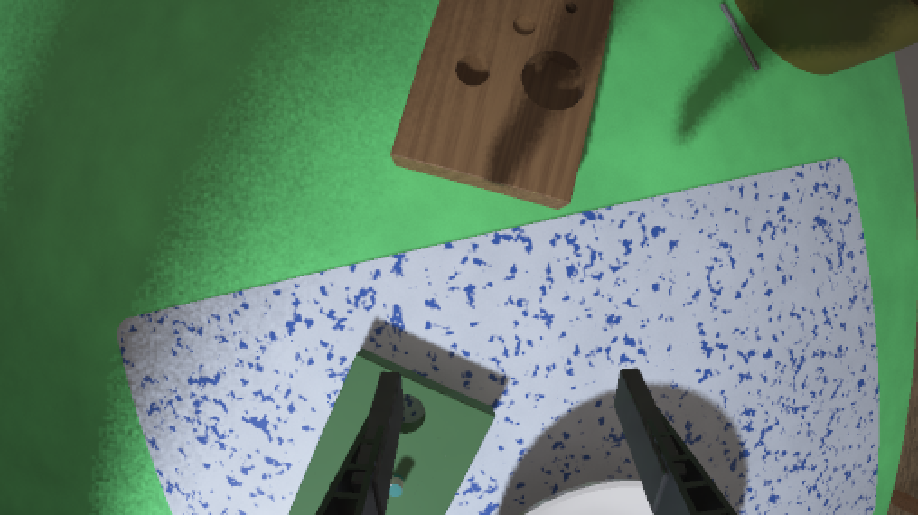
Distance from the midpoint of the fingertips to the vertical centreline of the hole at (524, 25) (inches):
5.8 inches
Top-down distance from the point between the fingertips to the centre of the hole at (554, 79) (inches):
4.9 inches
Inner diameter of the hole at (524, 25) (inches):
0.4 inches
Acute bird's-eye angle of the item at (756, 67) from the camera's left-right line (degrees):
66°
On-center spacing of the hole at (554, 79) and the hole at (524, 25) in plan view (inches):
1.2 inches
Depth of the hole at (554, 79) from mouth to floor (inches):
0.5 inches
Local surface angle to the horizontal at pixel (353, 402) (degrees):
0°
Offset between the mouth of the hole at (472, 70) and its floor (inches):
0.3 inches
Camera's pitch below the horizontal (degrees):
88°
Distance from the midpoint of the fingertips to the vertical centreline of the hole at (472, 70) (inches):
4.8 inches
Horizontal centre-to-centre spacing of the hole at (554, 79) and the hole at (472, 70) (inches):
1.4 inches
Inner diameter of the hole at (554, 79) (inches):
1.2 inches
